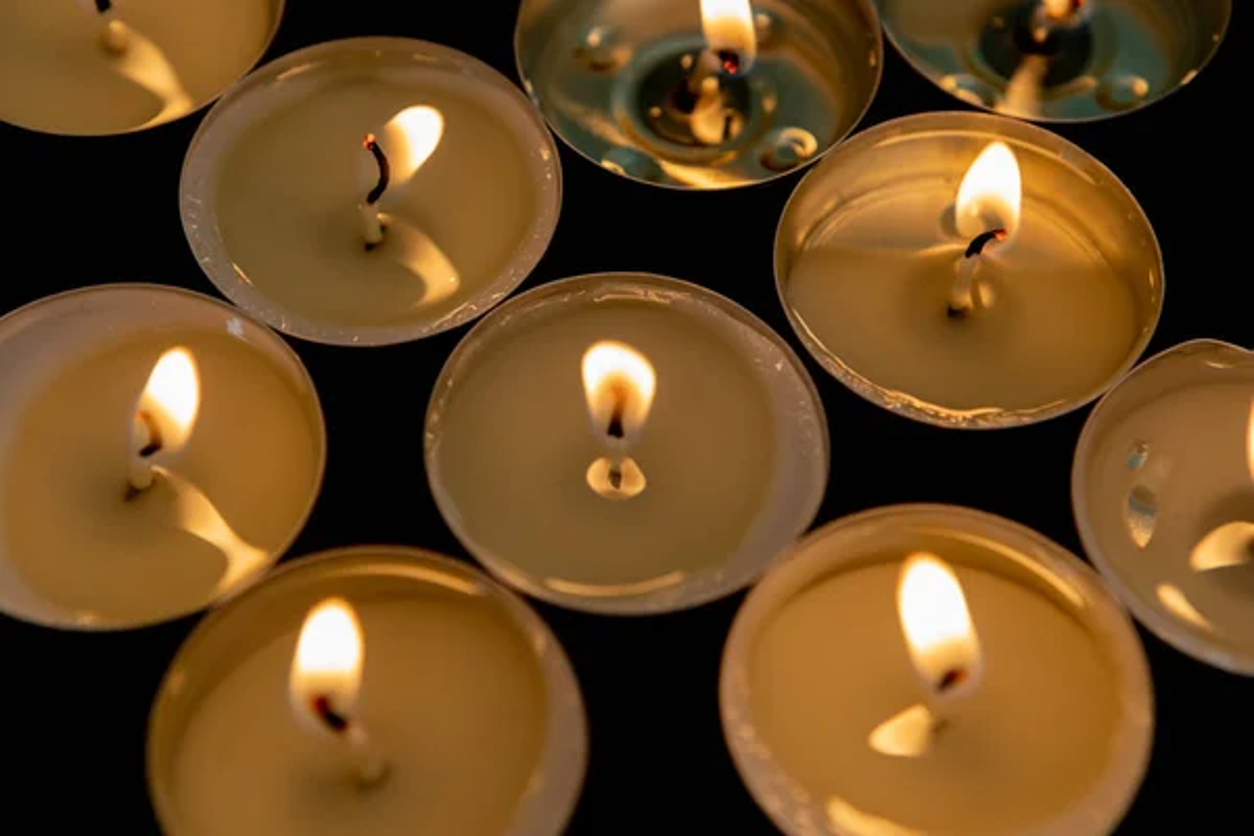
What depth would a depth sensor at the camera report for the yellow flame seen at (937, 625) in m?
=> 0.198 m
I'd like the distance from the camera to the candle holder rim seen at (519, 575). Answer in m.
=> 0.203 m
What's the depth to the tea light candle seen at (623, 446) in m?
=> 0.210 m
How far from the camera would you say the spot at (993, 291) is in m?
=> 0.224 m
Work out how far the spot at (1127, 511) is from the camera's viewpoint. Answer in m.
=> 0.212 m
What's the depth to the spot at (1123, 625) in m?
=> 0.200 m
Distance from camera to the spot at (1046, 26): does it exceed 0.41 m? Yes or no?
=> No
